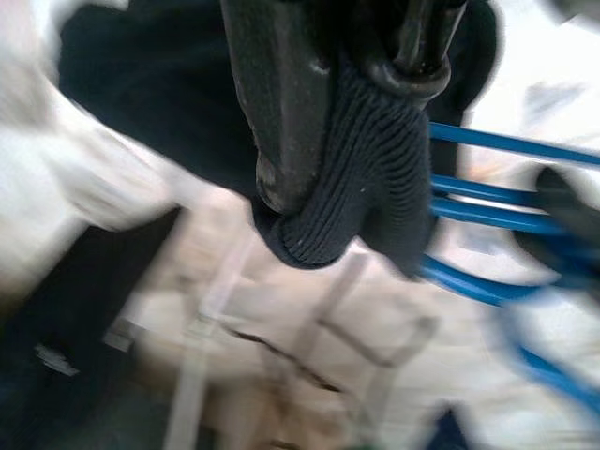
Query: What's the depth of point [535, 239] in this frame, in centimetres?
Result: approx. 14.2 centimetres
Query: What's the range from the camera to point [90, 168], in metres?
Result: approx. 0.930 metres
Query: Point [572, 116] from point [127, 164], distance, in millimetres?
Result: approx. 1041 millimetres
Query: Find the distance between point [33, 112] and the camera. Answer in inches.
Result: approx. 33.1 inches
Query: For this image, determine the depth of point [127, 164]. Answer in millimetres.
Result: approx. 926 millimetres
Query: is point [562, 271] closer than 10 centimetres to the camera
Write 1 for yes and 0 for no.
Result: 0
